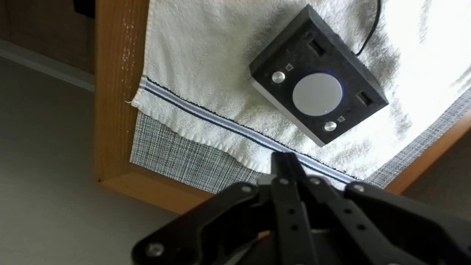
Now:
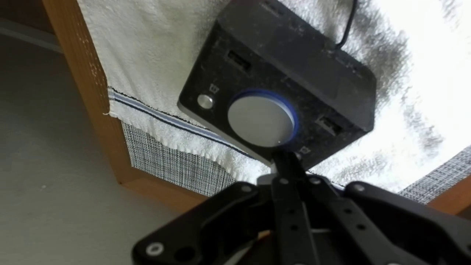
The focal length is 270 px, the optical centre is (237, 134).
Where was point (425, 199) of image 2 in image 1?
[392, 176]
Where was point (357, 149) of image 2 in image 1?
[353, 134]
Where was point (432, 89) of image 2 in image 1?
[408, 88]
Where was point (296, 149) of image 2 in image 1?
[335, 118]
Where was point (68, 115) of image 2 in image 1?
[9, 123]
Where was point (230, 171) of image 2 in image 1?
[241, 160]
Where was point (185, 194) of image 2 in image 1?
[180, 190]
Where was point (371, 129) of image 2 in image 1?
[388, 103]
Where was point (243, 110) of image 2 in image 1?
[307, 85]
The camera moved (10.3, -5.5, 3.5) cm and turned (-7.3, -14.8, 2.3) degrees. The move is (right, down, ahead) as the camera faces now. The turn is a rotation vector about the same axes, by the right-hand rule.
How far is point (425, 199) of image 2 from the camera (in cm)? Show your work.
In image 1: (392, 176)
Lens distortion: small
Without the rotation = (392, 176) rotated by (7.3, 14.8, -2.3) degrees = (502, 137)
Parallax in x = 502 - 425 = 77 px
Pixels from centre = 502 - 237 = 265 px
Depth = (focal length * move right - pixels from centre * move ahead) / parallax = (270 * 10.3 - 265 * 3.5) / 77 = (2781 - 927.5) / 77 = 1853.5 / 77 = 24.1 cm
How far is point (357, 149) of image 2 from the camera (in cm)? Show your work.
In image 1: (353, 134)
Lens distortion: small
Without the rotation = (353, 134) rotated by (7.3, 14.8, -2.3) degrees = (449, 89)
Parallax in x = 449 - 357 = 92 px
Pixels from centre = 449 - 237 = 212 px
Depth = (focal length * move right - pixels from centre * move ahead) / parallax = (270 * 10.3 - 212 * 3.5) / 92 = (2781 - 742) / 92 = 2039 / 92 = 22.2 cm
